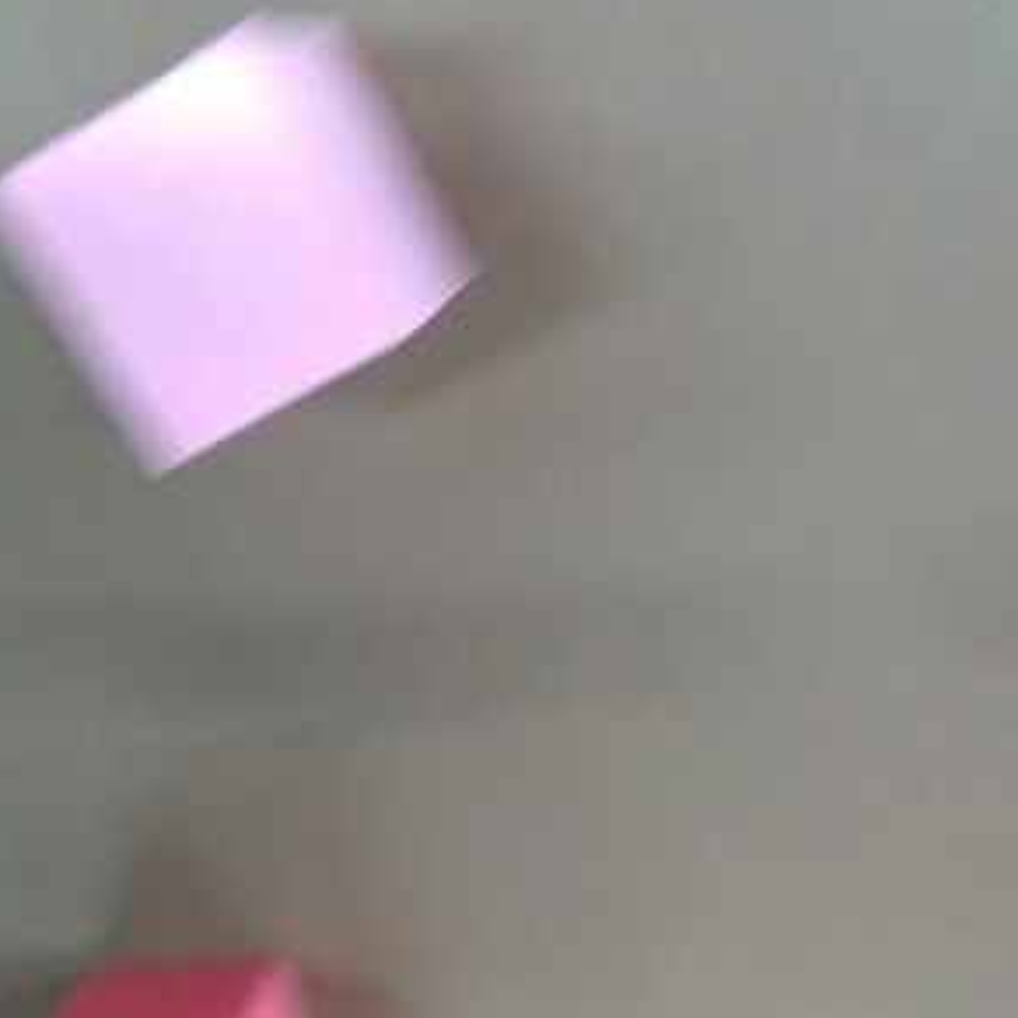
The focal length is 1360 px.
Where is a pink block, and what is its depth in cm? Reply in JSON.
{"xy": [236, 236], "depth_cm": 26.1}
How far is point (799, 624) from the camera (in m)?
0.347
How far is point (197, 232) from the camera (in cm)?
26.1
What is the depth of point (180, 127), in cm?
25.4
